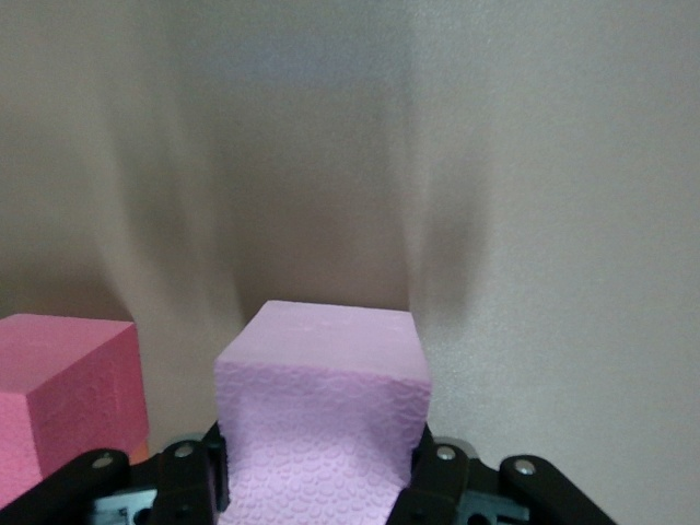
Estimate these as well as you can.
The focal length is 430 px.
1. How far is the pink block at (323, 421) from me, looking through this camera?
11.7 cm
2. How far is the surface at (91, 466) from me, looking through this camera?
10.3 cm
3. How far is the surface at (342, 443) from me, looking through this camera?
11.8 cm
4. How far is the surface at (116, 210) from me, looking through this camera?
17.8 cm
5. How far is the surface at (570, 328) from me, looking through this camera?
17.3 cm
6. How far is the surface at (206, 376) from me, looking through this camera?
19.4 cm
